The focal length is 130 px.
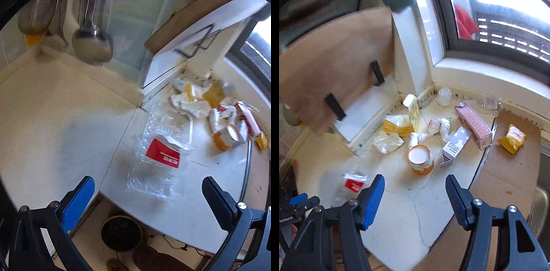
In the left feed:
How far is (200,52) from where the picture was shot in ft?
1.011

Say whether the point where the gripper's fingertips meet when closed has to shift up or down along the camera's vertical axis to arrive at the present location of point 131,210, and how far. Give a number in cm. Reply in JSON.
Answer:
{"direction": "down", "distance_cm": 7.6}

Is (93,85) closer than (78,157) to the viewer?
No

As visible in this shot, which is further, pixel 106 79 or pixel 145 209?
pixel 106 79

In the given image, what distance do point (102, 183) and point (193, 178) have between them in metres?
0.168

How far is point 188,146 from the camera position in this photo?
9.95 inches

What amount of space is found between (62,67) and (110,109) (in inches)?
9.22

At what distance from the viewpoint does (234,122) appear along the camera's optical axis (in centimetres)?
30.1

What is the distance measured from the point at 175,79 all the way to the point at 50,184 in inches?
15.69

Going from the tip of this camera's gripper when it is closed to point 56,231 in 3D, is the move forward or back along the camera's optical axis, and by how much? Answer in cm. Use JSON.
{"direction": "back", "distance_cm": 8.5}

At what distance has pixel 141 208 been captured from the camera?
0.600 ft

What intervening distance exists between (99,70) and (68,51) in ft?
0.402

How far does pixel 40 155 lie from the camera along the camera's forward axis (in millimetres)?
188

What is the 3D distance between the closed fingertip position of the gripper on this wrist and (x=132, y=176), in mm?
83

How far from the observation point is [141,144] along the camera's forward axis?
23.5 cm

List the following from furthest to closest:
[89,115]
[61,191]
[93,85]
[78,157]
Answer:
[93,85]
[89,115]
[78,157]
[61,191]

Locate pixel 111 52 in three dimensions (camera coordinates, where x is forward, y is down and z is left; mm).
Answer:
(206, -157, 49)

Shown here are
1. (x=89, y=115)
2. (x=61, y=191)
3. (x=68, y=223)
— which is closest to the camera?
(x=68, y=223)

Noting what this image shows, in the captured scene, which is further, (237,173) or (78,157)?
(237,173)

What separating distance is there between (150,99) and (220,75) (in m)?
0.350

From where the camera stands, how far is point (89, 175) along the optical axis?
19.3 centimetres

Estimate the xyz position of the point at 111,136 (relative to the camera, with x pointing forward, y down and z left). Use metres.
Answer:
(0.232, 0.002, 0.043)

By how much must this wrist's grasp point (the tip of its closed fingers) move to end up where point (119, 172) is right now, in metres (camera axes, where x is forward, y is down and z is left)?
(0.076, 0.019, 0.039)

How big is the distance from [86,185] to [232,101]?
1.803 ft

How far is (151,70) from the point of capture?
215mm

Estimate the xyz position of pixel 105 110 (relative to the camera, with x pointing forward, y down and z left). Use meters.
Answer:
(0.254, -0.050, 0.061)

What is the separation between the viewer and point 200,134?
0.901 ft
